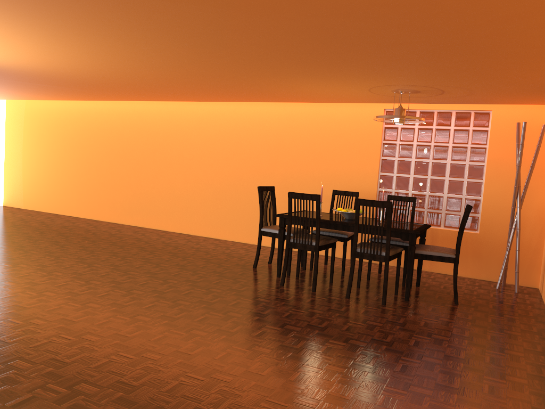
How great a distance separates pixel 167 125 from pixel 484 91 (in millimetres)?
4130

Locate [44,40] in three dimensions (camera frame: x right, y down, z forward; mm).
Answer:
(-1502, -1078, 3109)

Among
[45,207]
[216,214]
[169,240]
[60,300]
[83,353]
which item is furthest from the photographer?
[45,207]

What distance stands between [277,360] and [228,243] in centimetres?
350

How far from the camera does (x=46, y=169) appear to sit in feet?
24.7

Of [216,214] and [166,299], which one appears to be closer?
[166,299]

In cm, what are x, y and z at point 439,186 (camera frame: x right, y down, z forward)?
(177, -19, 499)

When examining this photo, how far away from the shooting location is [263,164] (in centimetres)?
586

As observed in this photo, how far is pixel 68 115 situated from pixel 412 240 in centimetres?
577

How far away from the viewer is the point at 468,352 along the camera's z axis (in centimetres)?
276

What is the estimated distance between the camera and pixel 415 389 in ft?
7.36

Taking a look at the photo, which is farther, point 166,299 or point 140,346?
point 166,299

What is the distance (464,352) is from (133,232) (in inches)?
178

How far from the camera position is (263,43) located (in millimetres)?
2769

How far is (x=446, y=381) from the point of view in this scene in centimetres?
236

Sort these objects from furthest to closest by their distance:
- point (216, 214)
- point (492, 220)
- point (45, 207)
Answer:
point (45, 207) → point (216, 214) → point (492, 220)

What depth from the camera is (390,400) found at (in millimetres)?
2109

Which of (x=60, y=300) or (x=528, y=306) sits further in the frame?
(x=528, y=306)

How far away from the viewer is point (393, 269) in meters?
5.05

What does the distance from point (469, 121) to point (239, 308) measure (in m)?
3.16

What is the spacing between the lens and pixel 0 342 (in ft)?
7.98

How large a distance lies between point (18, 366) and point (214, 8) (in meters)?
1.89

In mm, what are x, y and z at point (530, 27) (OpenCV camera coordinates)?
(1176, -805, 2153)
